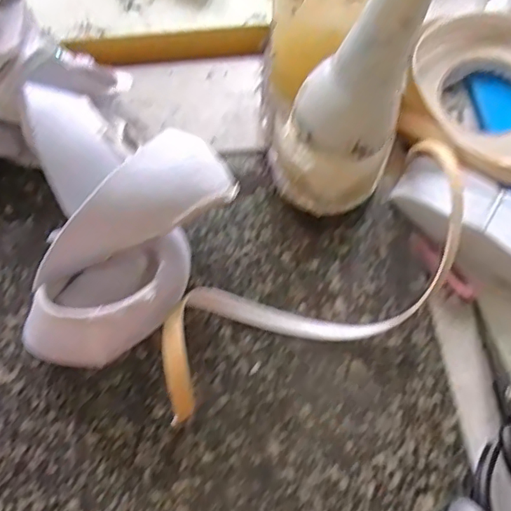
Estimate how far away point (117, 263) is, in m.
0.31
